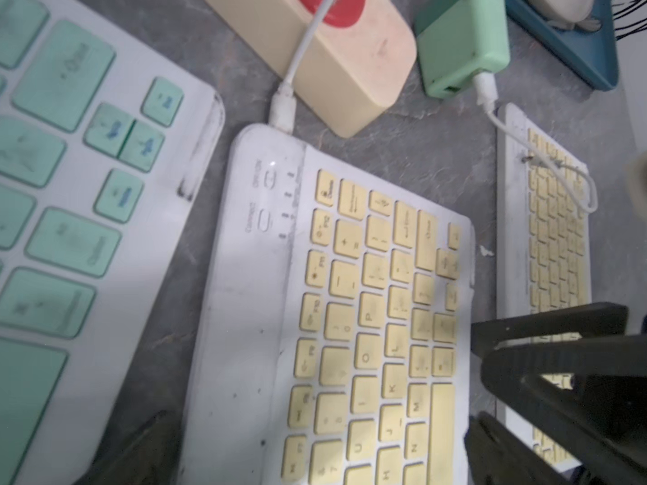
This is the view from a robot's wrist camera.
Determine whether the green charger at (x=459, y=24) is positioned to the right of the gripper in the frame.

Yes

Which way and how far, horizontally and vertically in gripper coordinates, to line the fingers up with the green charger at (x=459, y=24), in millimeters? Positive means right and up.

70, 115

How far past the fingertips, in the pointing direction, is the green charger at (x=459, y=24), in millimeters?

126

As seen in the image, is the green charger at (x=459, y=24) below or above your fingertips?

Above

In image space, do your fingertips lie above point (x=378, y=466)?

Yes

